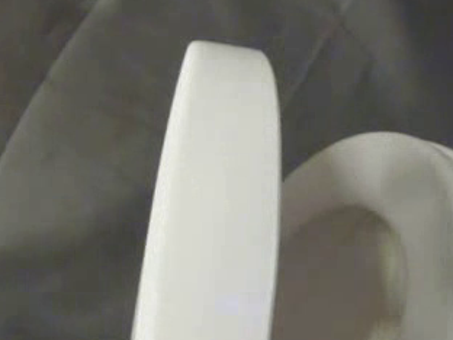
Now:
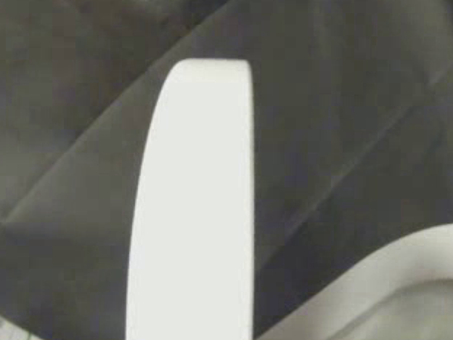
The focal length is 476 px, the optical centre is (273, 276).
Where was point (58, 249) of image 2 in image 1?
[10, 266]
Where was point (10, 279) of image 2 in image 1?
out of view
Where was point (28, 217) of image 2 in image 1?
out of view
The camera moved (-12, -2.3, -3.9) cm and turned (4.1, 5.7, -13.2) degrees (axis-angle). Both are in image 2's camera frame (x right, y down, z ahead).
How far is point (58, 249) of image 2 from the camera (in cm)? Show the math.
Match in image 1: (10, 266)
Lens distortion: too large to triangulate
Estimated depth ≈ 61.1 cm
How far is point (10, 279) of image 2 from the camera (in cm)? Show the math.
Match in image 1: out of view, so can't triangulate
Estimated depth ≈ 60.1 cm
